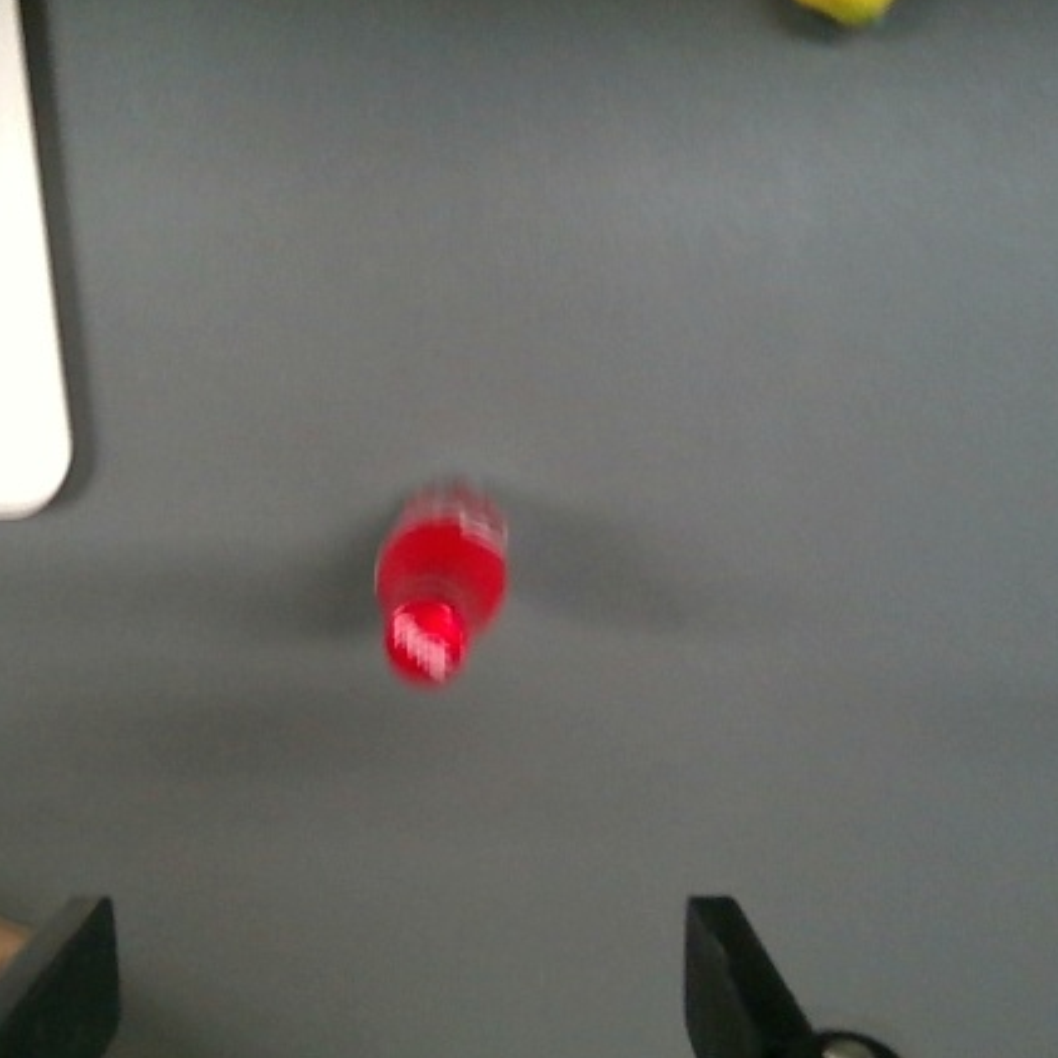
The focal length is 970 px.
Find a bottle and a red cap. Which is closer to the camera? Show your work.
Bottle: pixel (443, 556), depth ≈ 37.4 cm
Red cap: pixel (425, 632), depth ≈ 32.4 cm
Depths: 32.4 < 37.4
Closer: red cap
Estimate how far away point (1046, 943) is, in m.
0.53
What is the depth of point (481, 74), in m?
0.42
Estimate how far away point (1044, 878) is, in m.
0.52
